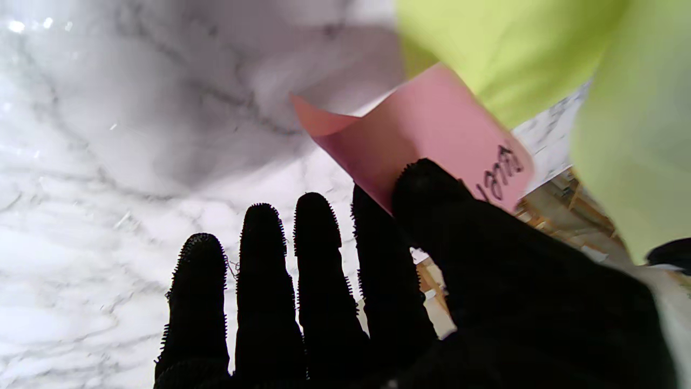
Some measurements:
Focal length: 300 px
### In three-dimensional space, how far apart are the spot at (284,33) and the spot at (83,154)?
around 10.3 cm

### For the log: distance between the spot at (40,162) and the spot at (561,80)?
around 38.0 cm

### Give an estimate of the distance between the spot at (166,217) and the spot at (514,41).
around 26.4 cm

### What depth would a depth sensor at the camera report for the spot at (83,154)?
around 12.7 cm

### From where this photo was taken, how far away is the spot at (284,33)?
around 13.2 cm

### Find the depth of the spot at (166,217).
around 17.2 cm

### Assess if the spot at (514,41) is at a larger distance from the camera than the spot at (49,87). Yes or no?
yes

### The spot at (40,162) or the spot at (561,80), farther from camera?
the spot at (561,80)

